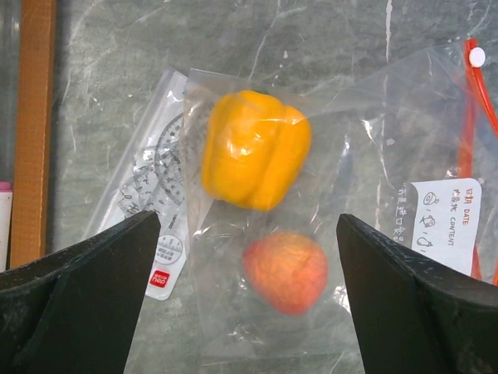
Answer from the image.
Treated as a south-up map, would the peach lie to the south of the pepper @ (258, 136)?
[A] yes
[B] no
B
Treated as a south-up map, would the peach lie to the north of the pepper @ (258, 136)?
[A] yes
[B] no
A
